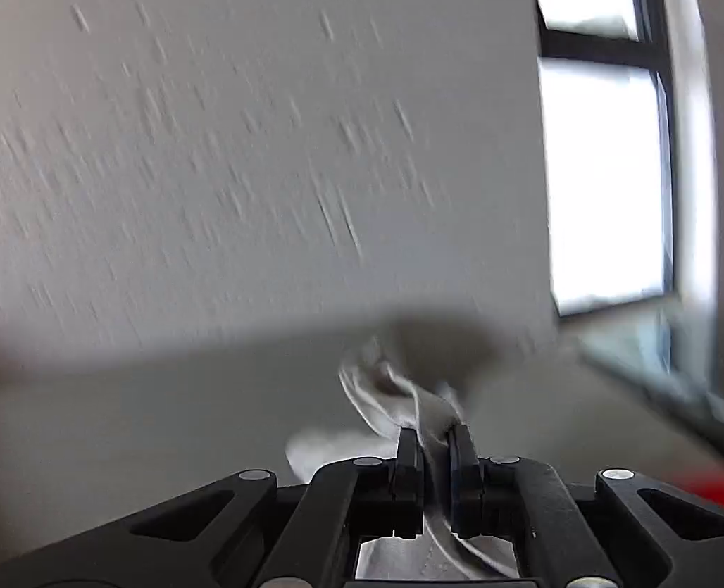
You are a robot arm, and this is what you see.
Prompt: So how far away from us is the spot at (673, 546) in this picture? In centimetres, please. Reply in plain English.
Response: The distance between the lens and the spot at (673, 546) is 5.6 centimetres.

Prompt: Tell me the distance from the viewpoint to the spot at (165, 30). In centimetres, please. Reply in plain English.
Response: The spot at (165, 30) has a depth from the camera of 55.5 centimetres.

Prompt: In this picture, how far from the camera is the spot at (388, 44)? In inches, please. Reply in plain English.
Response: In this image, the depth of the spot at (388, 44) is roughly 24.1 inches.

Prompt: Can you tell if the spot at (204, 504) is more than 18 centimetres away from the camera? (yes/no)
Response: no

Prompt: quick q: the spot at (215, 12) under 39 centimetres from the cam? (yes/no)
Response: no

